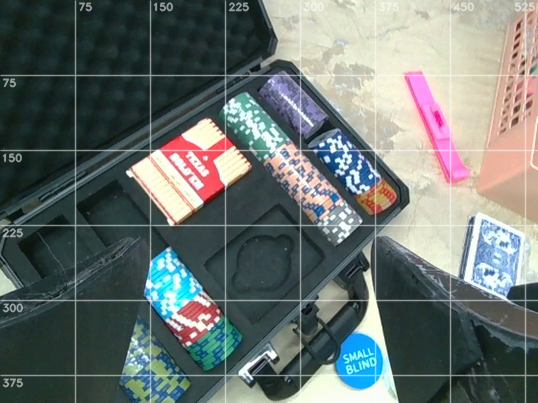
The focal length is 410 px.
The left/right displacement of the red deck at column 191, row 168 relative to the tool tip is 72 mm to the left.
